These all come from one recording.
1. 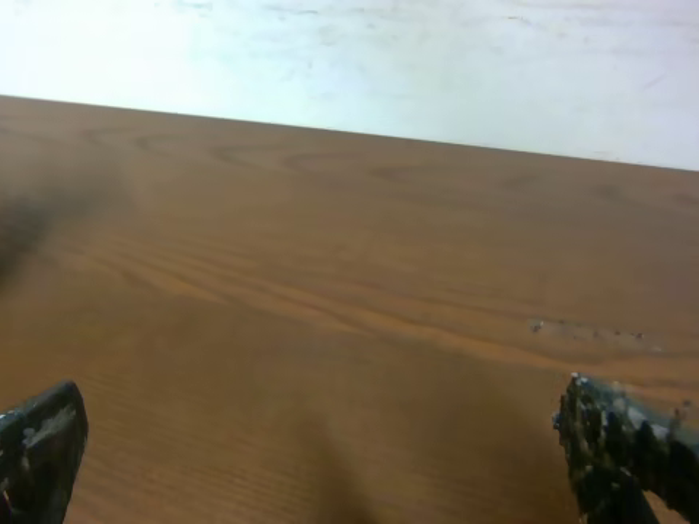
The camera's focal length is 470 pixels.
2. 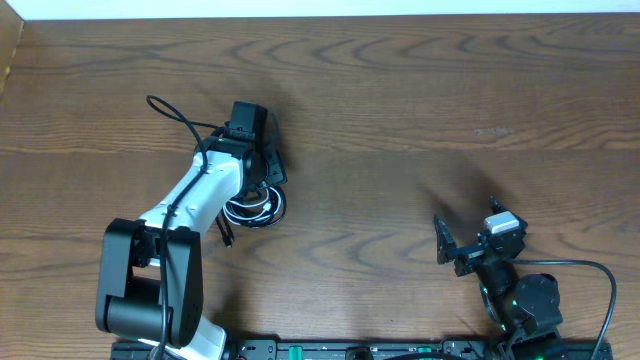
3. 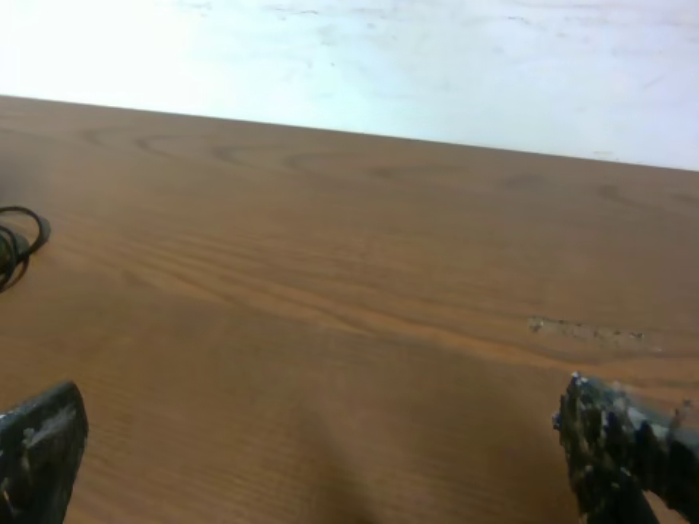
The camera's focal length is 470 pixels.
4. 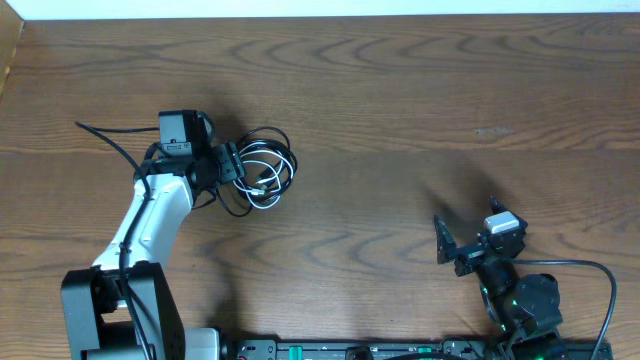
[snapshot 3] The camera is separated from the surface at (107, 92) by 0.67 meters.
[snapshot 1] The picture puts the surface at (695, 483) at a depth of 0.07 meters.
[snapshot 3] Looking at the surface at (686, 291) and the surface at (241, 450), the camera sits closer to the surface at (241, 450).
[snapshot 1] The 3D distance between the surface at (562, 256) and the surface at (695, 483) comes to 0.35 meters.
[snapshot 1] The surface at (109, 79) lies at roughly 0.64 meters from the camera.
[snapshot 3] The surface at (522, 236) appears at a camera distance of 0.42 meters.
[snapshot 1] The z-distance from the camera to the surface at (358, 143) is 0.57 meters.
